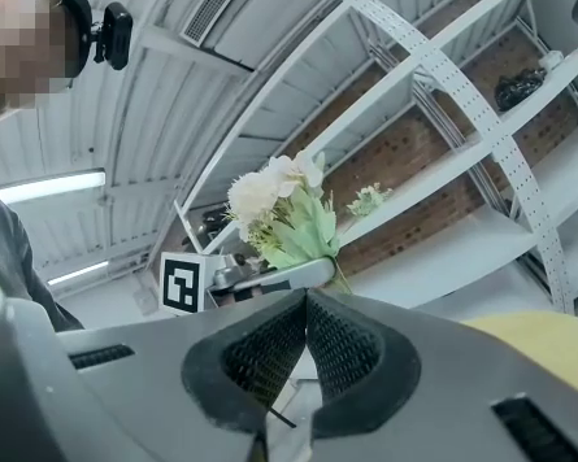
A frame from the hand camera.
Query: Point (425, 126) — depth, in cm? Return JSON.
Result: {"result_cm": 97.9}
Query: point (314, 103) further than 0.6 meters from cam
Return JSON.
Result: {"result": true}
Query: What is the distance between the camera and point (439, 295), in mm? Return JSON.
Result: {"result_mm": 692}
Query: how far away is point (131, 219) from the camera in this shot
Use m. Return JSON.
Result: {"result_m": 3.109}
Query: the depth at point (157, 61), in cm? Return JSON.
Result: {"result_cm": 108.3}
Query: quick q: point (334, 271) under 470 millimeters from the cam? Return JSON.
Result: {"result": true}
